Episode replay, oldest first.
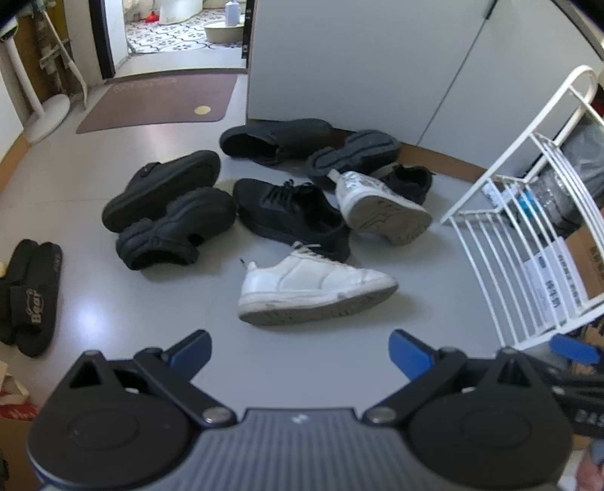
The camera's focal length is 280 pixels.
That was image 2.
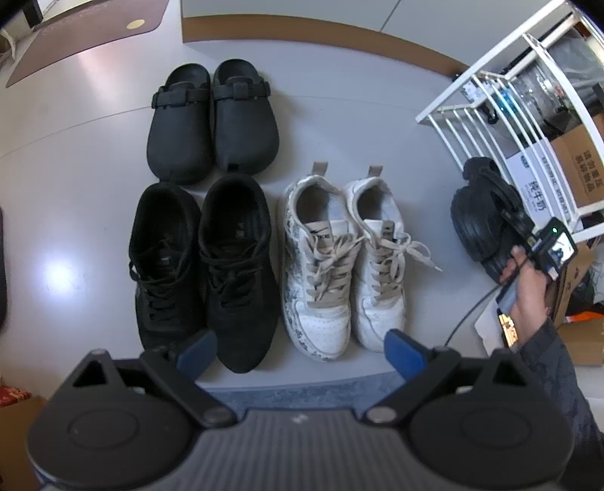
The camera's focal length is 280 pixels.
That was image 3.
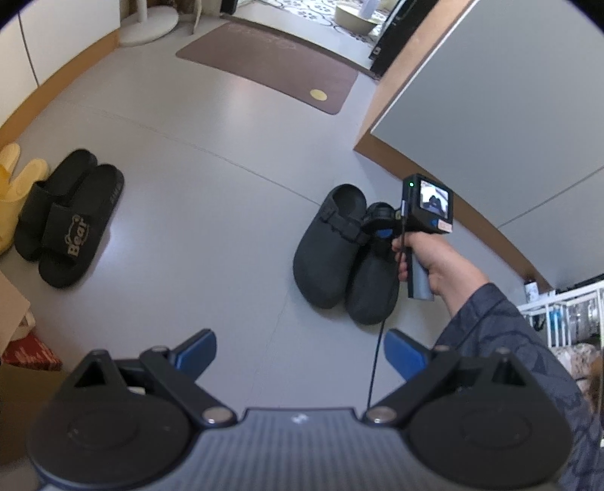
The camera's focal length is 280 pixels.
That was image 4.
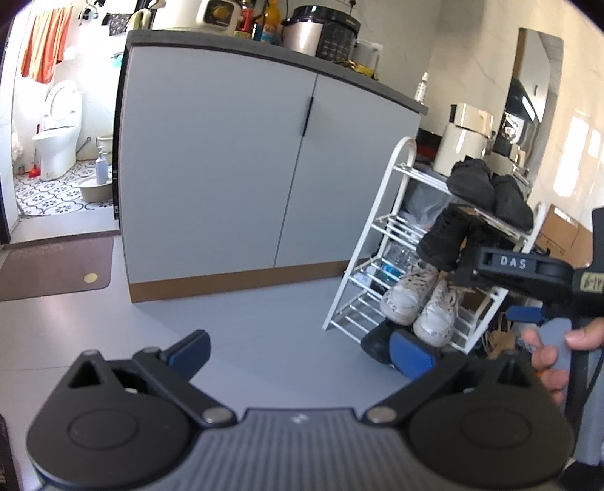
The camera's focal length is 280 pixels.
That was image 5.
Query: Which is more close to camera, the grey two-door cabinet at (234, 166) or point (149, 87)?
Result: Should be point (149, 87).
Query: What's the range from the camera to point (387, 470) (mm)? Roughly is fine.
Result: Approximately 41 millimetres.
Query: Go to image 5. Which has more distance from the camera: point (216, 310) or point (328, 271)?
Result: Point (328, 271) is the farther one.
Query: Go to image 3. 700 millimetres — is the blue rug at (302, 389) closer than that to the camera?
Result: yes
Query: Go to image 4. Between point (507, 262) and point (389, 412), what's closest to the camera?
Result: Point (389, 412), by the look of it.
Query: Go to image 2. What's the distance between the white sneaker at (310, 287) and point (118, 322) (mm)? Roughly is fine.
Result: That's roughly 388 millimetres.
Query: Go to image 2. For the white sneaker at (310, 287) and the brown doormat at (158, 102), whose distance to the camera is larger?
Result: The brown doormat, it's more distant.
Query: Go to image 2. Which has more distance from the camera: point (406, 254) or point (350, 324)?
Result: Point (406, 254), by depth.
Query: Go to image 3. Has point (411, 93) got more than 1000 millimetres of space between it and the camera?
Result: no
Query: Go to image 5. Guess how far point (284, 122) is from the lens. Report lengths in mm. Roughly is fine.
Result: Around 681 millimetres.
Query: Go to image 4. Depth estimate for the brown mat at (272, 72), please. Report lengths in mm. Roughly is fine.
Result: Somewhere near 737 millimetres.
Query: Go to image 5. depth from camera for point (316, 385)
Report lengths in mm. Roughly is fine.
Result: It's roughly 698 millimetres from the lens.
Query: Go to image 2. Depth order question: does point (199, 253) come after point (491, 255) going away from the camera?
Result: no
